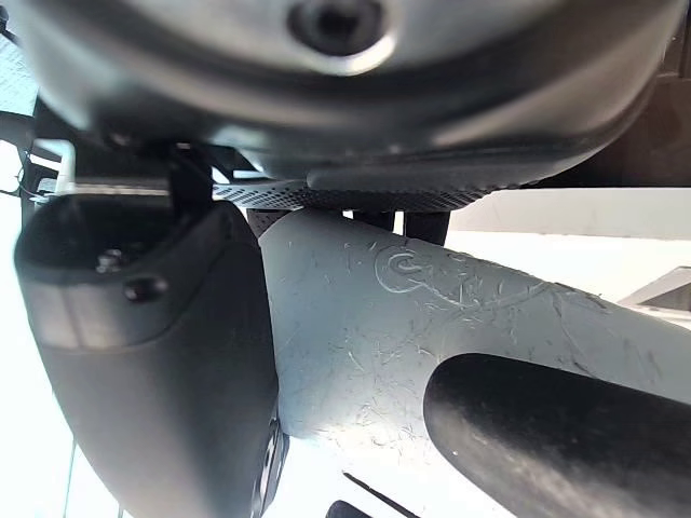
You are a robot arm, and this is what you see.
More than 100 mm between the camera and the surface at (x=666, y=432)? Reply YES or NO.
NO
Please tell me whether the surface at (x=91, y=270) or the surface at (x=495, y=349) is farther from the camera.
surface at (x=495, y=349)
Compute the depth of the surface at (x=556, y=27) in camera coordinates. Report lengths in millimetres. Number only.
41
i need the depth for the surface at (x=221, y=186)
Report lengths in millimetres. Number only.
78
